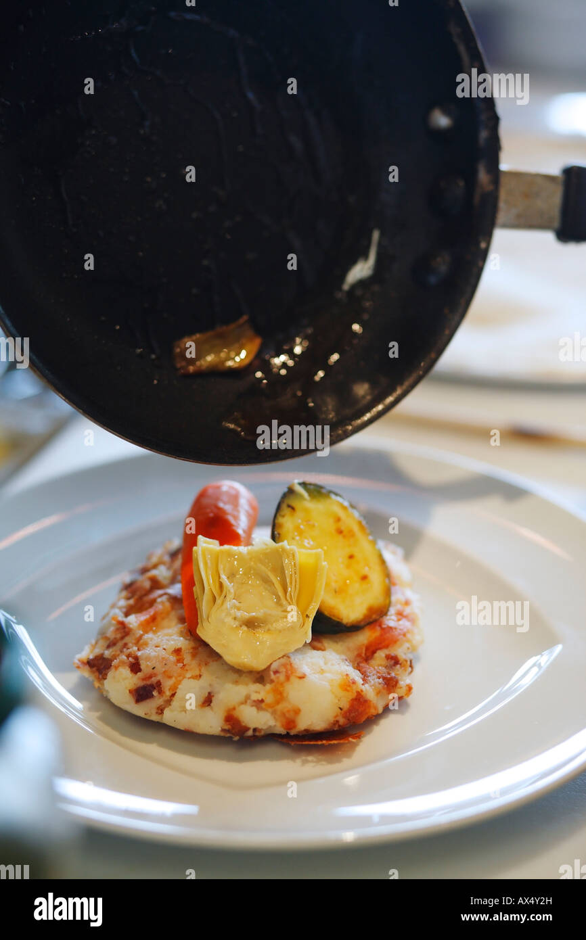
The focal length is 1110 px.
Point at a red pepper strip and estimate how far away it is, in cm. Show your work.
Position in the image: (216, 523)
Edge pixels: (185, 621), (236, 483)
Size in the image = sqrt((236 - 185)**2 + (621 - 483)**2) = 147 px
True size ~ 5.1 cm
Depth = focal length * true size / size in the image = 1110 * 5.1 / 147 = 38.5 cm
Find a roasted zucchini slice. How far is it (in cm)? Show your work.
Position in the image: (340, 552)
Edge pixels: (298, 482), (369, 621)
Size in the image = sqrt((369 - 298)**2 + (621 - 482)**2) = 156 px
True size ~ 5.3 cm
Depth = focal length * true size / size in the image = 1110 * 5.3 / 156 = 37.7 cm
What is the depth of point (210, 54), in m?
0.37
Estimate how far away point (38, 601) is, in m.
0.40
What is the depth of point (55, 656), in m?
0.37
